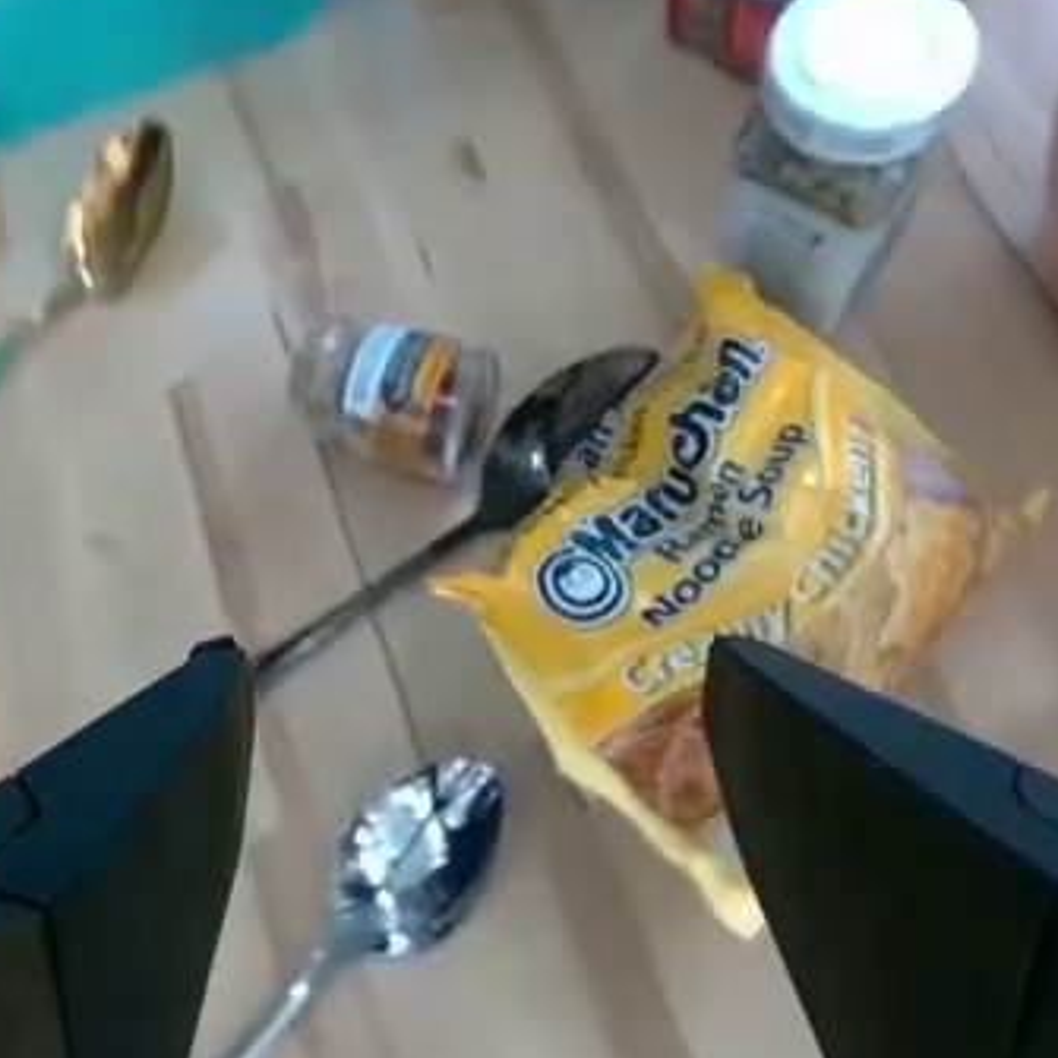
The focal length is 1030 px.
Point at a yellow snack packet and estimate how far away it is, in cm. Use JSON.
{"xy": [778, 522], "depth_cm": 24.4}
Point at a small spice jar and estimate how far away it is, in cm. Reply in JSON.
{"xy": [876, 36], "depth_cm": 23.1}
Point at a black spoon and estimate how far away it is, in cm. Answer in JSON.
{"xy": [547, 427], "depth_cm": 30.1}
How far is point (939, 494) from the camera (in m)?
0.256
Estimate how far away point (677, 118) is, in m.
0.359
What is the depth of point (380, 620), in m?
0.316
